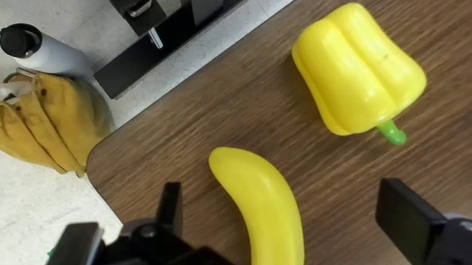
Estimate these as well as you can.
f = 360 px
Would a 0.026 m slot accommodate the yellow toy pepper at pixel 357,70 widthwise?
no
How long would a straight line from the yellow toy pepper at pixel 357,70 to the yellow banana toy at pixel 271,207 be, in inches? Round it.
3 in
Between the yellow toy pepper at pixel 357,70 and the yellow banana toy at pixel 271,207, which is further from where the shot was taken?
I think the yellow banana toy.
